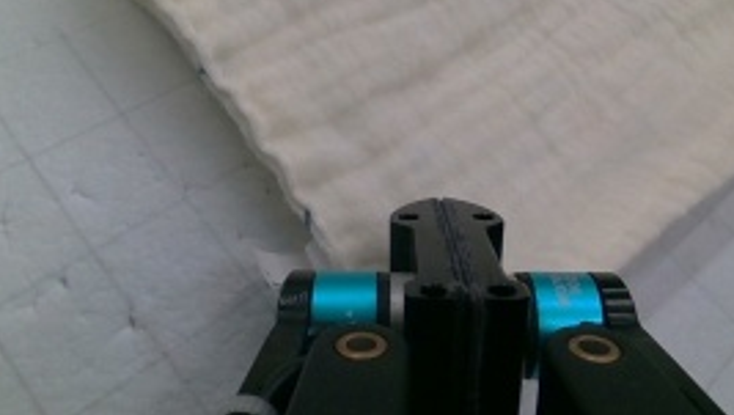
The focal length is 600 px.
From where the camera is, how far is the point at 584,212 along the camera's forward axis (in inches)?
5.32

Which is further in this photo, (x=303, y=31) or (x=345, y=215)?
(x=303, y=31)

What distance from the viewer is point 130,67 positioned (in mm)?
129

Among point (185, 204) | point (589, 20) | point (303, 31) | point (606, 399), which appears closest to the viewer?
point (606, 399)

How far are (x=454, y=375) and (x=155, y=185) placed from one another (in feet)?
0.23

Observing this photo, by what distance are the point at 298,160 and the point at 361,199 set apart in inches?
0.61

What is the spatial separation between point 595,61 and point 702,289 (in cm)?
6.6

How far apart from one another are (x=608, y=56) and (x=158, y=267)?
127 mm

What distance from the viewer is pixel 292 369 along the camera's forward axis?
0.07 meters

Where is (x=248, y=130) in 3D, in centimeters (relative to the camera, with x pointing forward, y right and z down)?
(12.5, -2.4, -1.6)

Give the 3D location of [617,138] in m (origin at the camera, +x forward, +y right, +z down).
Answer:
(0.148, 0.063, -0.017)

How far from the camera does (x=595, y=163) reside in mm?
143

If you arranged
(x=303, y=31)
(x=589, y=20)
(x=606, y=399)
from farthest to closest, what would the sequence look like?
(x=589, y=20), (x=303, y=31), (x=606, y=399)

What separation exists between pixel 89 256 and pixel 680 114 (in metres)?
0.15

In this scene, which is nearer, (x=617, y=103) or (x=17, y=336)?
(x=17, y=336)

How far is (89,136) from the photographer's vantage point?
12.0 centimetres

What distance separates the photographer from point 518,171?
13.7 cm

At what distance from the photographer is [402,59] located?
146 mm

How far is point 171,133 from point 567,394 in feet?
0.30

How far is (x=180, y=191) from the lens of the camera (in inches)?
4.65

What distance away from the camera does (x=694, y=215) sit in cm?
14.1

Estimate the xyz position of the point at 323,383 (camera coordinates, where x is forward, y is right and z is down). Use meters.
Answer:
(0.064, -0.005, 0.019)

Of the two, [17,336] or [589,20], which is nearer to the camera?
[17,336]
